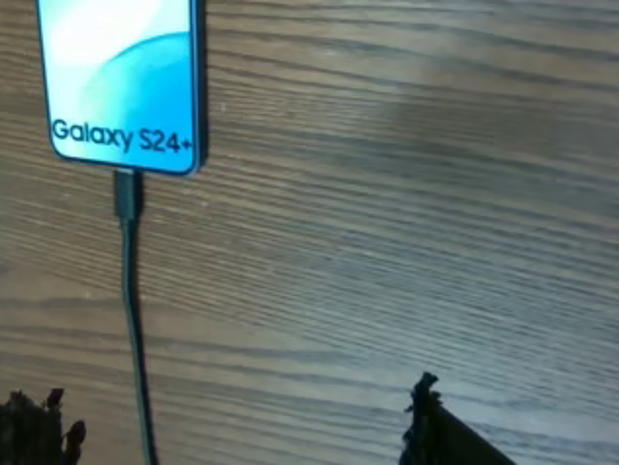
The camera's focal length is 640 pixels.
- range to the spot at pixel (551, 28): 204 millimeters
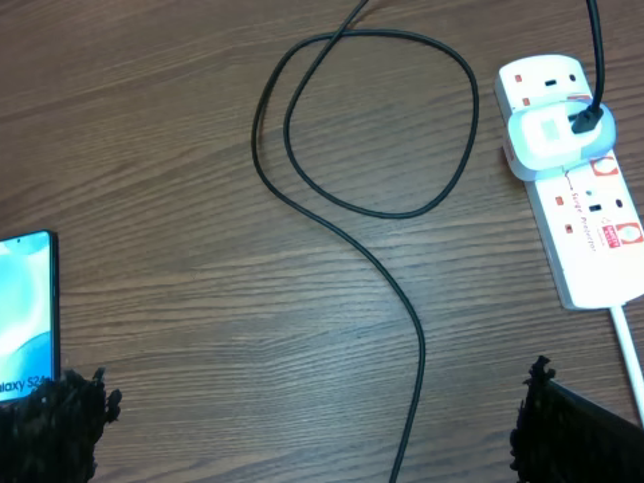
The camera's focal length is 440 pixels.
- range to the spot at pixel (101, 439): 378 millimeters
